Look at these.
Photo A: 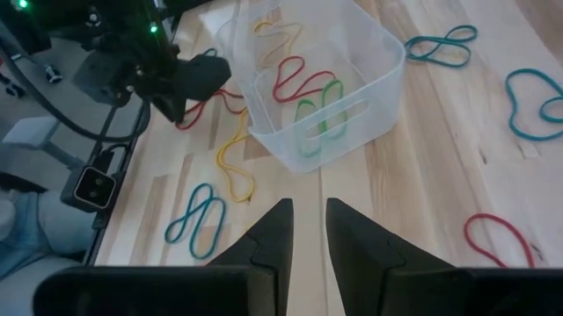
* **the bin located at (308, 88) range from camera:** 34.8cm
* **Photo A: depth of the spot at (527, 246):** 19.4cm
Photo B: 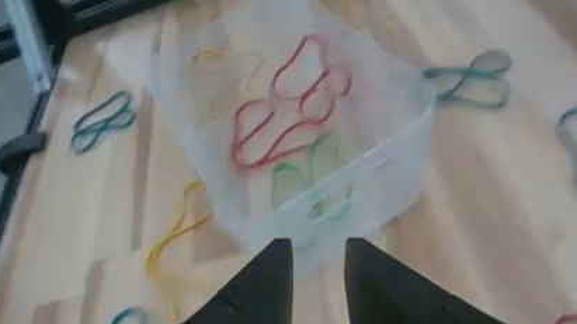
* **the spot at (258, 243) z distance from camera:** 24.6cm
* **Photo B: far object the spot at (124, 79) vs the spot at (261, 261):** the spot at (124, 79)
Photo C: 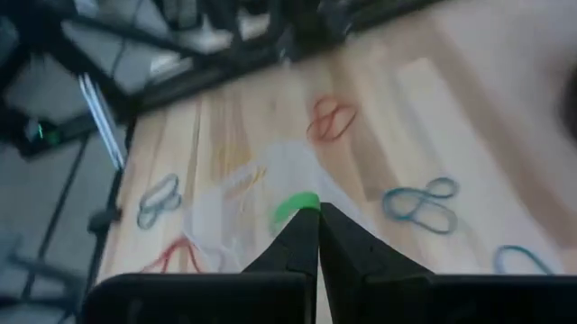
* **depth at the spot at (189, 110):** 51.1cm
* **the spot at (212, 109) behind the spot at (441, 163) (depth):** 18.4cm
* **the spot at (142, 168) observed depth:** 47.3cm
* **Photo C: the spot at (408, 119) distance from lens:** 35.0cm
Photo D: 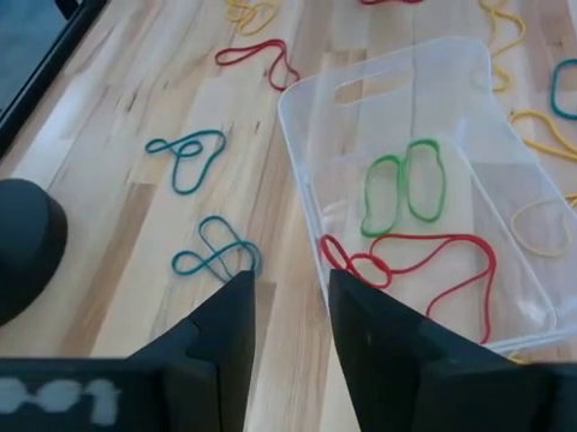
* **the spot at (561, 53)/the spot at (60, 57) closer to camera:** the spot at (561, 53)
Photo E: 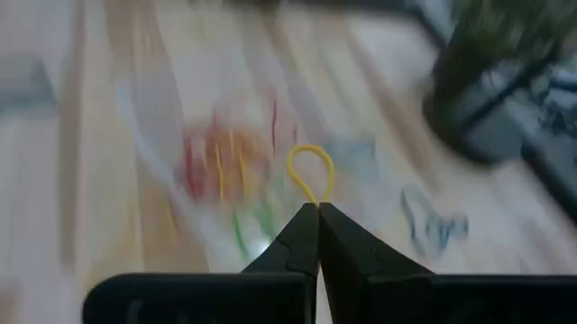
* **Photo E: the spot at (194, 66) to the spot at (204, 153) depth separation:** 6.2cm
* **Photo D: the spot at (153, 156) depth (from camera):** 37.9cm
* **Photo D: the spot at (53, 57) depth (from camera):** 49.8cm
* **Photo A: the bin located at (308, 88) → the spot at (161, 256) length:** 25.3cm
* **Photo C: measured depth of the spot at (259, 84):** 48.3cm
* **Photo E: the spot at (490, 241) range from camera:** 34.2cm
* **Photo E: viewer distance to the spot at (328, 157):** 33.5cm
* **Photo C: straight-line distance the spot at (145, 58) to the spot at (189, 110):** 20.4cm
